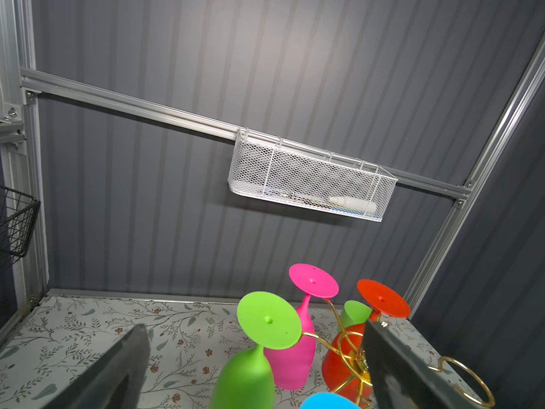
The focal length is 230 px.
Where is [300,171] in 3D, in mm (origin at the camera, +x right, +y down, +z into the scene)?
(59, -66, 495)

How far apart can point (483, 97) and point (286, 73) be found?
0.588 metres

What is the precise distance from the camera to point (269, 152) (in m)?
0.459

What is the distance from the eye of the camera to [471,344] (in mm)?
738

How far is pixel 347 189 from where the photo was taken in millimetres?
550

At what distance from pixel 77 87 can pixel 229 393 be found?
565 mm

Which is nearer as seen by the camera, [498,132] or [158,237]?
[158,237]

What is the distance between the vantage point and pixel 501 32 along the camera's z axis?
637mm

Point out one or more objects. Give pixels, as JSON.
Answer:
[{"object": "green glass", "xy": [248, 375]}]

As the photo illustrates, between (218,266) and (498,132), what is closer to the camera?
(218,266)

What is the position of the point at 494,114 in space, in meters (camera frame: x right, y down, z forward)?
(0.654, -0.250, 0.728)

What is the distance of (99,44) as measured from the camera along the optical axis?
0.428m

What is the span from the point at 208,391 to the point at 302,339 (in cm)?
25.6

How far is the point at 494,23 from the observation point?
622mm

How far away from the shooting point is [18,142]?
412 mm

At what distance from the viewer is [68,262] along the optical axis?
55.7 centimetres

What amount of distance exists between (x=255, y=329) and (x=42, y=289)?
65.3 cm

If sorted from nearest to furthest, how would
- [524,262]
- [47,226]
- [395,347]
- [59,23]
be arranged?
[395,347]
[59,23]
[47,226]
[524,262]
